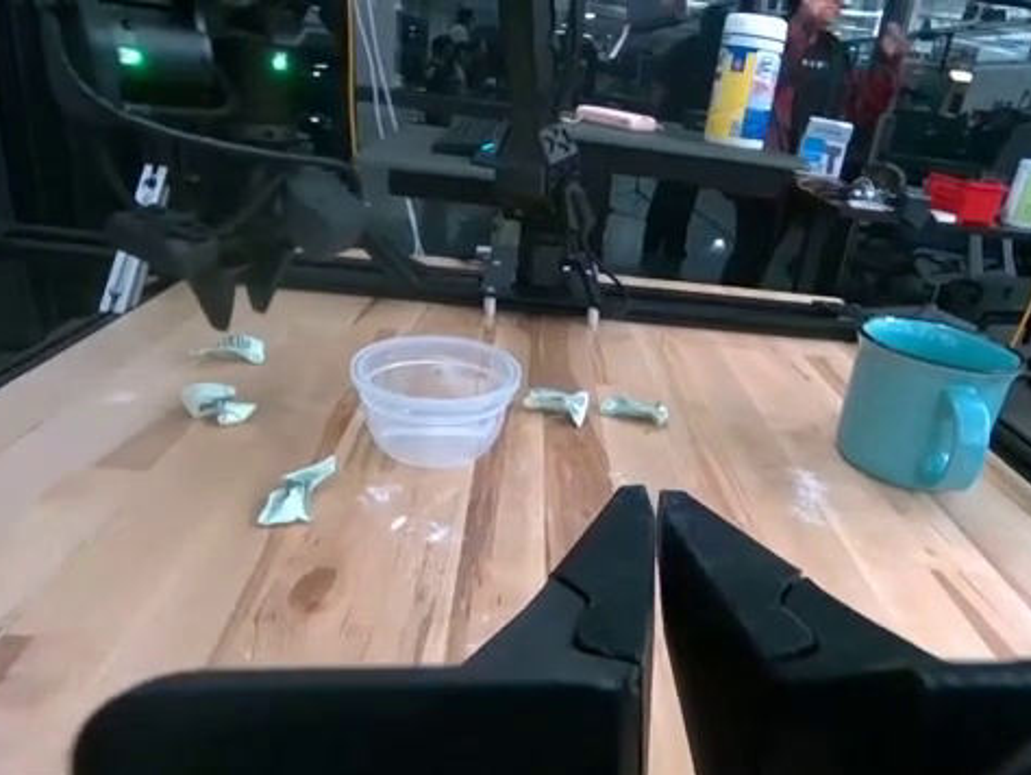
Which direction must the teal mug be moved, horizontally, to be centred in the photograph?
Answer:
left
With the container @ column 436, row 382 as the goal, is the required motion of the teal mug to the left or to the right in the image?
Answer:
left
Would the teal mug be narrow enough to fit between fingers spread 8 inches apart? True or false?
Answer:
true
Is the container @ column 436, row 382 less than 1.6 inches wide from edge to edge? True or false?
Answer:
false
